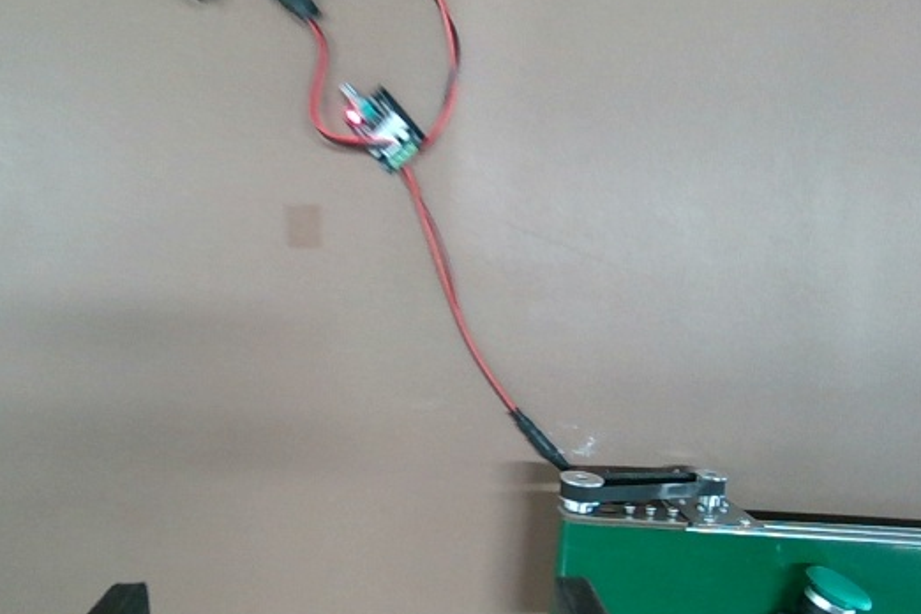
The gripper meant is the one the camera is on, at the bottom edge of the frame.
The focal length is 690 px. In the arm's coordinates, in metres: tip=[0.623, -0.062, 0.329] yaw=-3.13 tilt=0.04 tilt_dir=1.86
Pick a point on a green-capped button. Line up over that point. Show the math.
Green-capped button: pixel (835, 586)
Where the gripper would land: (379, 365)
Error right in the picture ≈ 0.291 m
Error up in the picture ≈ -0.138 m
Picture right, in the arm's axes = (cos(yaw), sin(yaw)) = (cos(-3.13), sin(-3.13)) = (-1.000, -0.012)
Picture up, in the arm's axes = (-sin(yaw), cos(yaw)) = (0.012, -1.000)
Move = error right × picture right + error up × picture up = 0.291 × (-1.000, -0.012) + (-0.138) × (0.012, -1.000) = (-0.293, 0.135) m
Goal = tip + move = (0.623, -0.062) + (-0.293, 0.135) = (0.330, 0.073) m
Length of the move = √((-0.293)² + 0.135²) = 0.323 m
Lined up already (within 0.02 m)? 0.323 ≥ 0.02, so no
